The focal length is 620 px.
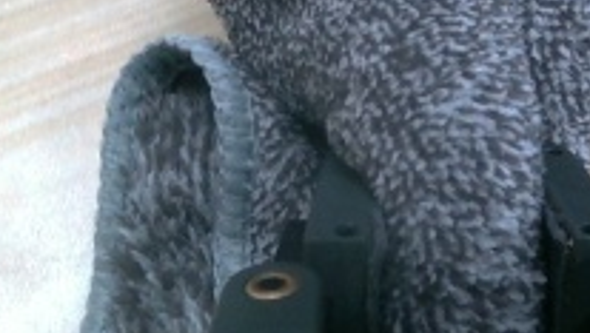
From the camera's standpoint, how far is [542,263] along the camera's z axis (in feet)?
0.237

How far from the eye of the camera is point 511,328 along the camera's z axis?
7.1 cm

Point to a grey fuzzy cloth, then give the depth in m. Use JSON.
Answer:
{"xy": [409, 49], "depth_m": 0.079}

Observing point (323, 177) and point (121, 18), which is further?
point (121, 18)

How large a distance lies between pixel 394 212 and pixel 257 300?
0.020 m

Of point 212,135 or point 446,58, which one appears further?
point 212,135

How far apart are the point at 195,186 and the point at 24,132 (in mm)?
46

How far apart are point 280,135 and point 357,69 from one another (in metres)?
0.019

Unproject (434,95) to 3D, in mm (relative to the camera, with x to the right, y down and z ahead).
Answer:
(18, -9, 76)

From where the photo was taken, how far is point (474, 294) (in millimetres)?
70

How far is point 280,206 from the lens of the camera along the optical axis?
3.70 inches

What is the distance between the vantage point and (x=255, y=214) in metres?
0.095

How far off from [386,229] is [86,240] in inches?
2.24

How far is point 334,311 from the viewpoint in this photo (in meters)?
0.074

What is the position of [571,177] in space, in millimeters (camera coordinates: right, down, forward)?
(37, 2, 79)

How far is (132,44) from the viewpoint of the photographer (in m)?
0.138

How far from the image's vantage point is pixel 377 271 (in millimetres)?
75
